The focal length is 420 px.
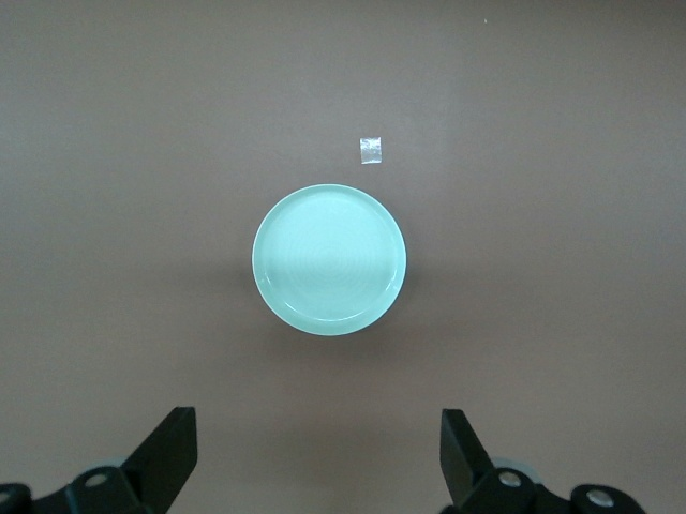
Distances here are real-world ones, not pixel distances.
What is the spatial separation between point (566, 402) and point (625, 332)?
11.7 cm

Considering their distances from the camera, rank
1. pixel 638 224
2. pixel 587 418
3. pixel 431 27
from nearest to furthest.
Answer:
1. pixel 431 27
2. pixel 638 224
3. pixel 587 418

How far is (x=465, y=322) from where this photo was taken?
526mm

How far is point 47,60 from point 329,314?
1.454 ft

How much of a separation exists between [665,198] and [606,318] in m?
0.162

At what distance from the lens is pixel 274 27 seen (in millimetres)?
472

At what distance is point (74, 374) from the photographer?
53.6 cm

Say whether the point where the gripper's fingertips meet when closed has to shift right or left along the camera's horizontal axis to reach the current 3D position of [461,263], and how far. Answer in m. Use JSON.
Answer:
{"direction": "right", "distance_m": 0.152}

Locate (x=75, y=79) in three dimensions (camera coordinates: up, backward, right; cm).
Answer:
(21.2, -48.0, -31.6)

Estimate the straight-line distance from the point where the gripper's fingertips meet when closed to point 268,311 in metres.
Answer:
0.370

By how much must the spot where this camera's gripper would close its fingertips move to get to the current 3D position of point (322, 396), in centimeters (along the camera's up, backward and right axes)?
(-11.4, -37.6, -2.2)

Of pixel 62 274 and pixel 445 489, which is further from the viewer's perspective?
pixel 445 489

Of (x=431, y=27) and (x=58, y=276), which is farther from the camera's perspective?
(x=58, y=276)

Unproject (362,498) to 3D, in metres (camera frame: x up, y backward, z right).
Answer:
(-0.323, -0.563, 0.022)

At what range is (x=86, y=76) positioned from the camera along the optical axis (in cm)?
48.0

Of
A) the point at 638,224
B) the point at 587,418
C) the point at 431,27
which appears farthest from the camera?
the point at 587,418

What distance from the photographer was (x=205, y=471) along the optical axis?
0.557 meters

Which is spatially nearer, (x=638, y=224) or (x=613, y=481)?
(x=638, y=224)

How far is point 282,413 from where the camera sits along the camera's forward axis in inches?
21.42

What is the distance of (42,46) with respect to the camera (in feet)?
1.557

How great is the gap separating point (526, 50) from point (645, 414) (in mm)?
489

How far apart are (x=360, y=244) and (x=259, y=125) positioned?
0.606 ft

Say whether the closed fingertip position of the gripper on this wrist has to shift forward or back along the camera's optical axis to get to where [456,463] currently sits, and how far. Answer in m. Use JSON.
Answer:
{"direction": "back", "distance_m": 0.037}

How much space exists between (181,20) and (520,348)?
1.863 ft

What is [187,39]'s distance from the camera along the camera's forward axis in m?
0.474

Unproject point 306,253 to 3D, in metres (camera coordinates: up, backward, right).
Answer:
(0.010, -0.509, -0.050)

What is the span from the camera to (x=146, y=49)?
0.475 m
